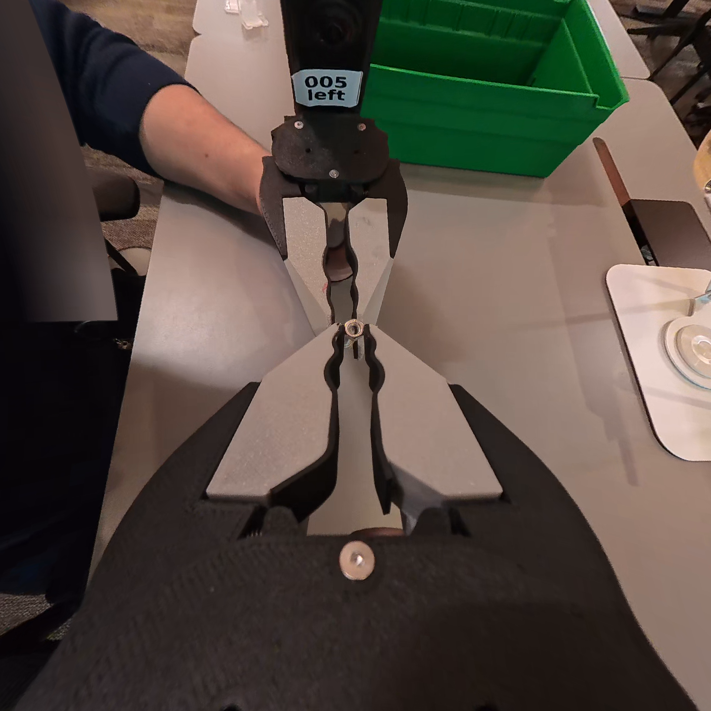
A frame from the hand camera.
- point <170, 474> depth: 6.7 cm
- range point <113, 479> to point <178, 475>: 24.0 cm
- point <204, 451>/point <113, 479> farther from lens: point <113, 479>
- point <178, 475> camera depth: 6.7 cm
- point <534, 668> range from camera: 3.9 cm
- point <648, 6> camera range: 221.1 cm
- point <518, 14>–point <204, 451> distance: 61.7 cm
